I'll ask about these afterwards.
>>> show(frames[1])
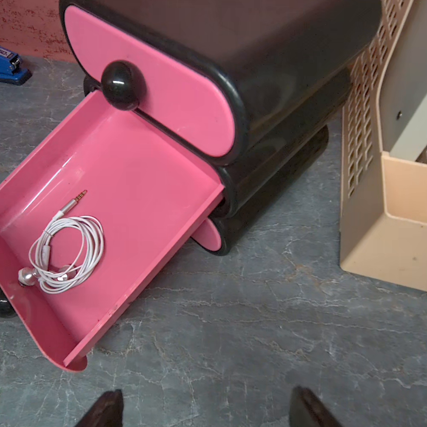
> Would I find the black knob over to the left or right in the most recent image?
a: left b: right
a: left
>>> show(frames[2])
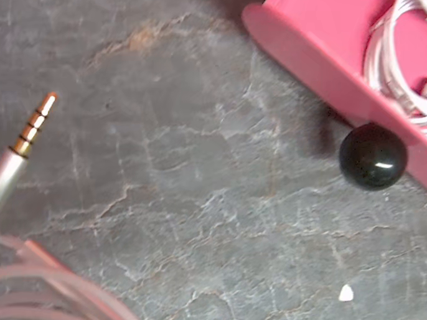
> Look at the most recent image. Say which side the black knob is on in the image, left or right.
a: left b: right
b: right
